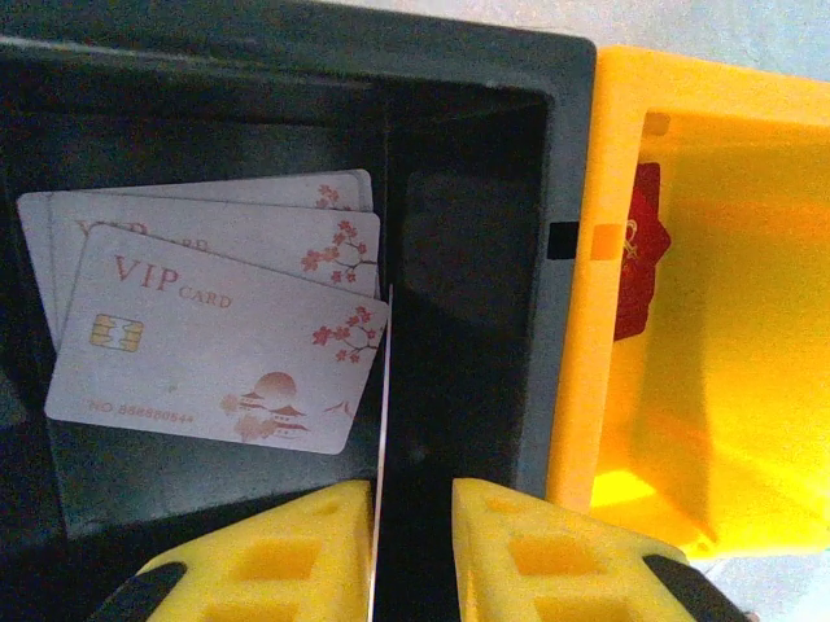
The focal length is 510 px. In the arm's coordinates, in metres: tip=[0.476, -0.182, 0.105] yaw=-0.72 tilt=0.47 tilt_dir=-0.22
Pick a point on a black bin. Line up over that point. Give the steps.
Black bin: pixel (462, 117)
Spot straight below the gripper: (312, 374)
Error right in the picture ~ 0.027 m
Error up in the picture ~ 0.071 m
Picture right, in the arm's axes = (cos(yaw), sin(yaw)) = (cos(-0.72), sin(-0.72)) = (0.752, -0.659)
Picture up, in the arm's axes = (-sin(yaw), cos(yaw)) = (0.659, 0.752)
Move = error right * picture right + error up * picture up = 0.027 * (0.752, -0.659) + 0.071 * (0.659, 0.752) = (0.067, 0.036) m
Goal = tip + move = (0.476, -0.182) + (0.067, 0.036) = (0.543, -0.146) m
Length of the move = sqrt(0.067**2 + 0.036**2) = 0.076 m
Already lined up (within 0.02 m)? 0.076 >= 0.02, so no
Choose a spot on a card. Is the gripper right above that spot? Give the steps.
Card: pixel (188, 342)
Spot straight below the gripper: (312, 374)
Error right in the picture ~ -0.034 m
Error up in the picture ~ 0.015 m
Picture right, in the arm's axes = (cos(yaw), sin(yaw)) = (cos(-0.72), sin(-0.72)) = (0.752, -0.659)
Picture up, in the arm's axes = (-sin(yaw), cos(yaw)) = (0.659, 0.752)
Move = error right * picture right + error up * picture up = -0.034 * (0.752, -0.659) + 0.015 * (0.659, 0.752) = (-0.016, 0.034) m
Goal = tip + move = (0.476, -0.182) + (-0.016, 0.034) = (0.460, -0.148) m
Length of the move = sqrt((-0.016)**2 + 0.034**2) = 0.038 m
Lined up (within 0.02 m)? 0.038 >= 0.02, so no
